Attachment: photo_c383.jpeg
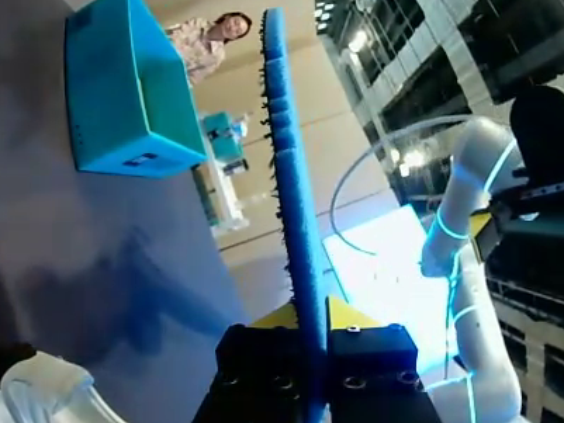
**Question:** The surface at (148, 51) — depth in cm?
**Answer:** 59.8 centimetres.

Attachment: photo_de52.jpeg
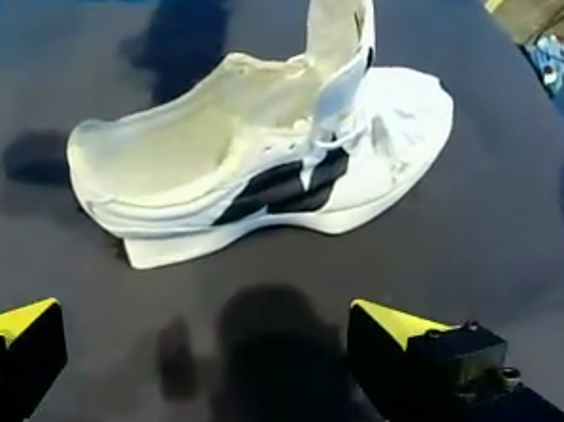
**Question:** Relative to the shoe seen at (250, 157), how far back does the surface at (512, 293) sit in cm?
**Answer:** 8.1 centimetres.

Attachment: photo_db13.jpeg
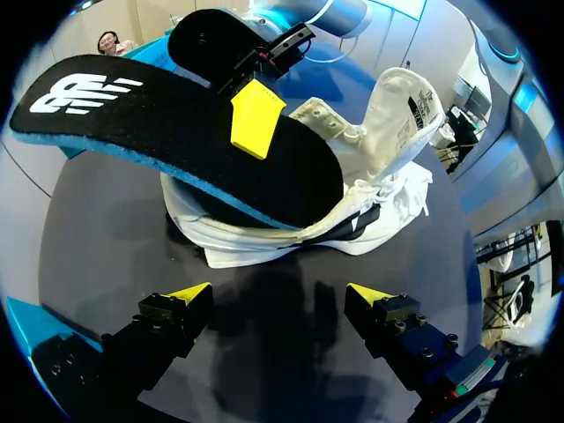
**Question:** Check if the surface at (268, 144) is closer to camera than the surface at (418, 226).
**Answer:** Yes.

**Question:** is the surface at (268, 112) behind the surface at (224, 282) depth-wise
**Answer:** No.

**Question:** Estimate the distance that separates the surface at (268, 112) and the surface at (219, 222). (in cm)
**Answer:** 7.5 centimetres.

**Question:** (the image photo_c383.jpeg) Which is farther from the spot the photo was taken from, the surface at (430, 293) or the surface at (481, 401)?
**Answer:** The surface at (430, 293).

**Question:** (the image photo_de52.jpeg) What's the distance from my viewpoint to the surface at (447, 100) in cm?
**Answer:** 29.0 centimetres.

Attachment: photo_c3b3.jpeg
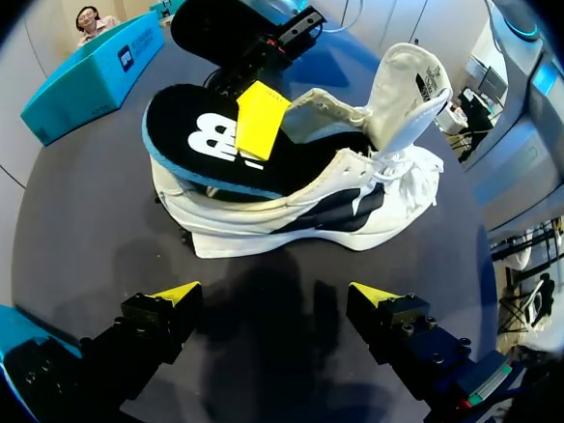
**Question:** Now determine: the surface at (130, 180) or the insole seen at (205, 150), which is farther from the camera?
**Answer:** The surface at (130, 180).

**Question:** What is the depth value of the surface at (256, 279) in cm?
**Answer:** 18.0 centimetres.

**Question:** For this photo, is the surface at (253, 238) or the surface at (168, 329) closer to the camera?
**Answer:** The surface at (168, 329).

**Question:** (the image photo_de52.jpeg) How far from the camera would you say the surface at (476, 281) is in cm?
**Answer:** 29.6 centimetres.

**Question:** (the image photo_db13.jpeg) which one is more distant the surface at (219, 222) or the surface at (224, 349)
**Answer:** The surface at (224, 349).

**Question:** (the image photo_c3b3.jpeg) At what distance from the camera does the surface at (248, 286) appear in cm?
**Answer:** 17.7 centimetres.

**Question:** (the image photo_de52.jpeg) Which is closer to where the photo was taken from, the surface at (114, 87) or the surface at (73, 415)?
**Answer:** The surface at (73, 415).

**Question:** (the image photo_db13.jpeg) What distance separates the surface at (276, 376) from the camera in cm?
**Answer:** 13.8 centimetres.

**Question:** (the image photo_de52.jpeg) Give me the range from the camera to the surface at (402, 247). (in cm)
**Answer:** 30.6 centimetres.

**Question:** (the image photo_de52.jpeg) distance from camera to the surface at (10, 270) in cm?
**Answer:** 28.4 centimetres.

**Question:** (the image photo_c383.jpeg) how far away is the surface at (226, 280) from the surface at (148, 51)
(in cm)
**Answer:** 77.1 centimetres.

